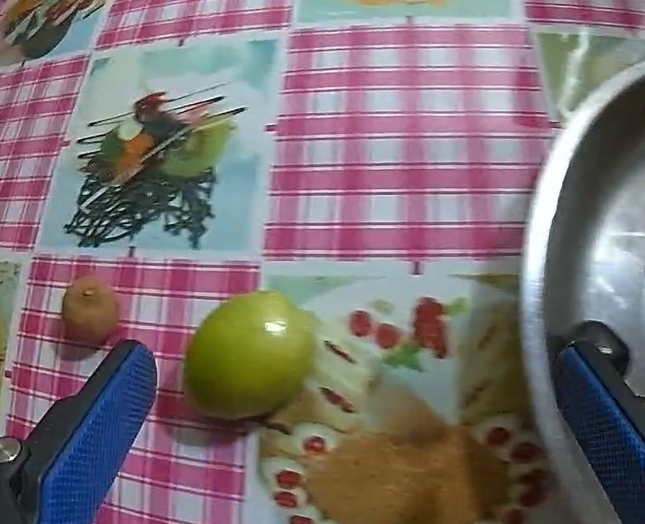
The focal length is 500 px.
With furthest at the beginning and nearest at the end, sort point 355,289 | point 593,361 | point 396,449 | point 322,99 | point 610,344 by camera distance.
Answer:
point 322,99 > point 355,289 > point 396,449 > point 610,344 > point 593,361

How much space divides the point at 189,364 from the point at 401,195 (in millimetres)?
104

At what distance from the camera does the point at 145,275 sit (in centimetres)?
20.4

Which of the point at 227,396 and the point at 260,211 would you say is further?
the point at 260,211

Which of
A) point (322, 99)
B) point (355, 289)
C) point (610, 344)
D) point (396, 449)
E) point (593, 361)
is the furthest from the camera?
point (322, 99)

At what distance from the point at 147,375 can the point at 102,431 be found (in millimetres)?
24

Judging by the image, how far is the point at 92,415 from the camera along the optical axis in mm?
84

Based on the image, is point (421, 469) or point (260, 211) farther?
point (260, 211)

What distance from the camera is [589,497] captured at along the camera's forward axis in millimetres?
121

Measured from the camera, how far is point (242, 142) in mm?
216

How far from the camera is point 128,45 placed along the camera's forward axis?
249 mm

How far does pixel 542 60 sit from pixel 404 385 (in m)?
0.161

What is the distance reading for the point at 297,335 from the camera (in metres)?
0.157

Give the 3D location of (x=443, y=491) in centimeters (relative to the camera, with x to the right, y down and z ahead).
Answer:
(4.1, 8.2, 16.0)

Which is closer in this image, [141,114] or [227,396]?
[227,396]

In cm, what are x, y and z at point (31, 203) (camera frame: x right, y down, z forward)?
(-15.3, -2.6, 22.8)

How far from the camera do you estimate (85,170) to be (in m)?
0.227

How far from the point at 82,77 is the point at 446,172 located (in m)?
0.208

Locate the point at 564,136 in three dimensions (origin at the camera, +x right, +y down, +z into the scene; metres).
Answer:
(0.086, -0.043, 0.158)

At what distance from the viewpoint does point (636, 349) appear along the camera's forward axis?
0.161 metres

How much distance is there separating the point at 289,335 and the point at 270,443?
4.9 centimetres

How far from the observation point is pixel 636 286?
16.8 centimetres

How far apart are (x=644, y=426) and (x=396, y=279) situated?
119 mm
